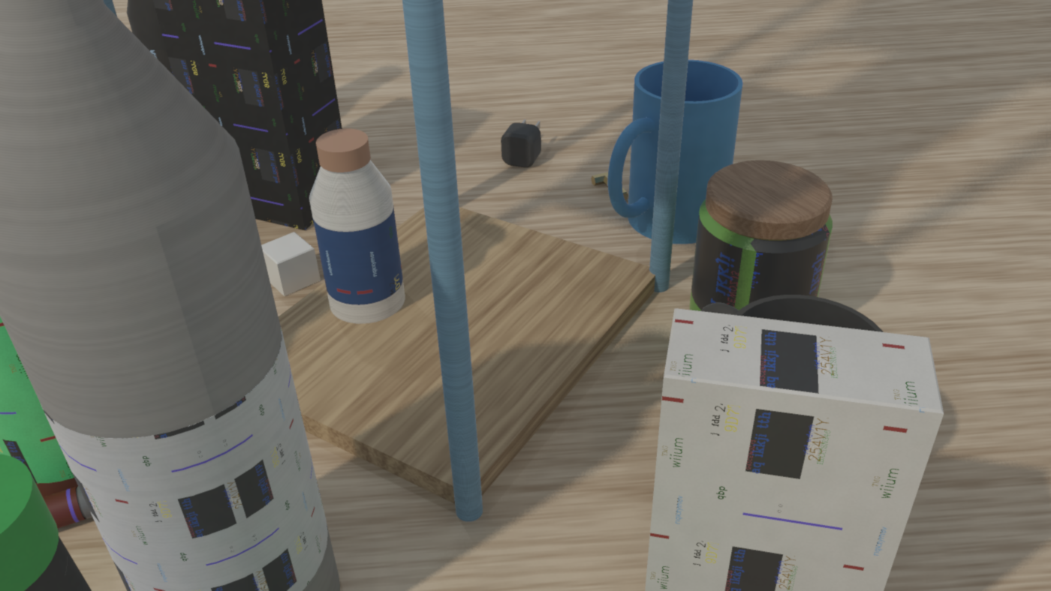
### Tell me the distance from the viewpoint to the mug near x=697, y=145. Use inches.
24.8

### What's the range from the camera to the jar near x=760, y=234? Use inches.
20.7

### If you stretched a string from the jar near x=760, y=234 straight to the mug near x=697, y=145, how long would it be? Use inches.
4.9

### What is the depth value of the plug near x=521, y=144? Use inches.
30.0

